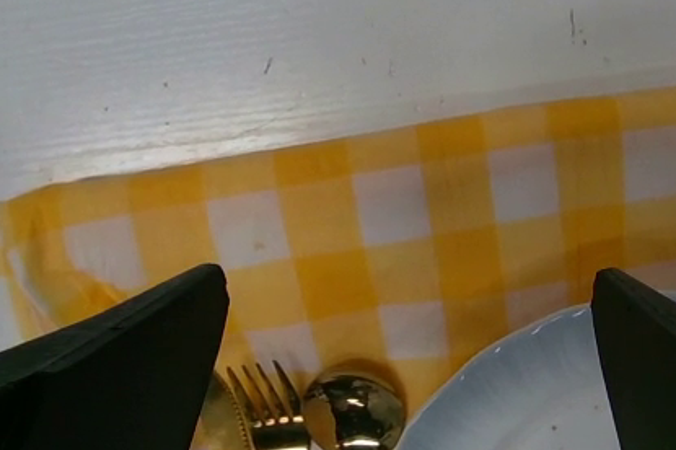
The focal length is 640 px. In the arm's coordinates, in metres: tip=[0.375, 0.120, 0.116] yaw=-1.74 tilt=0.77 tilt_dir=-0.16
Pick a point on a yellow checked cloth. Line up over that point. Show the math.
Yellow checked cloth: at (404, 245)
Where the gripper would land: (418, 231)
Gap right in the image ≈ -0.005 m
Gap up in the image ≈ -0.005 m
Image right, in the arm's axes = (cos(yaw), sin(yaw)) = (cos(-1.74), sin(-1.74)) = (-0.168, -0.986)
Image up, in the arm's axes = (-sin(yaw), cos(yaw)) = (0.986, -0.168)
Move = gap right * image right + gap up * image up = -0.005 * (-0.168, -0.986) + (-0.005) * (0.986, -0.168) = (-0.004, 0.006) m
New position = tip + move = (0.375, 0.120) + (-0.004, 0.006) = (0.371, 0.126) m
Distance to move = sqrt((-0.004)^2 + 0.006^2) = 0.007 m
Lined up already (within 0.02 m)? 0.007 < 0.02, so yes
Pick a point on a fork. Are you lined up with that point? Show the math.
Fork: at (280, 439)
Where the gripper would land: (418, 231)
Gap right in the image ≈ -0.055 m
Gap up in the image ≈ -0.084 m
Image right, in the arm's axes = (cos(yaw), sin(yaw)) = (cos(-1.74), sin(-1.74)) = (-0.168, -0.986)
Image up, in the arm's axes = (-sin(yaw), cos(yaw)) = (0.986, -0.168)
Move = gap right * image right + gap up * image up = -0.055 * (-0.168, -0.986) + (-0.084) * (0.986, -0.168) = (-0.074, 0.068) m
New position = tip + move = (0.375, 0.120) + (-0.074, 0.068) = (0.301, 0.188) m
Distance to move = sqrt((-0.074)^2 + 0.068^2) = 0.100 m
Lined up (within 0.02 m)? 0.100 >= 0.02, so no
